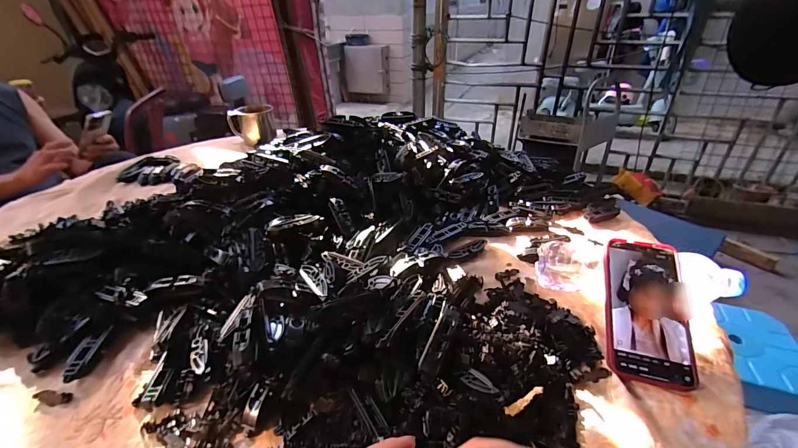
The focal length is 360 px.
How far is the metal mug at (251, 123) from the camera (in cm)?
96.3
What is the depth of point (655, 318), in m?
0.38
